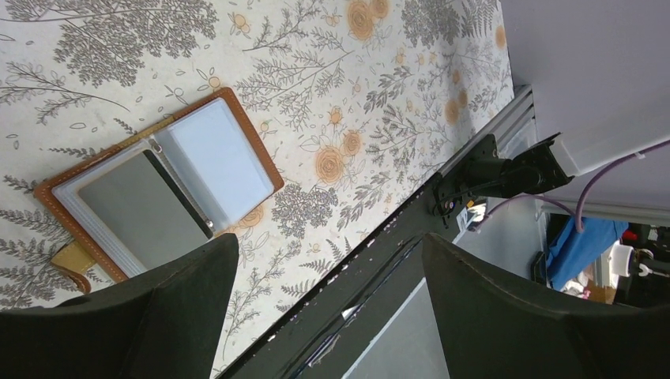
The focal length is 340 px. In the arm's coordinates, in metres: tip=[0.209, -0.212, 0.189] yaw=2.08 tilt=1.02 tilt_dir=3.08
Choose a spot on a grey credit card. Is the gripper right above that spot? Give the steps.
Grey credit card: at (133, 197)
Spot straight below the gripper: (198, 205)
Error right in the image ~ -0.047 m
Error up in the image ~ 0.009 m
Image right, in the arm's axes = (cos(yaw), sin(yaw)) = (cos(2.08), sin(2.08)) = (-0.487, 0.873)
Image up, in the arm's axes = (-sin(yaw), cos(yaw)) = (-0.873, -0.487)
Move = error right * image right + error up * image up = -0.047 * (-0.487, 0.873) + 0.009 * (-0.873, -0.487) = (0.015, -0.045) m
Goal = tip + move = (0.209, -0.212) + (0.015, -0.045) = (0.224, -0.257) m
Distance to move = sqrt(0.015**2 + (-0.045)**2) = 0.047 m
Lined up (within 0.02 m)? 0.047 >= 0.02, so no
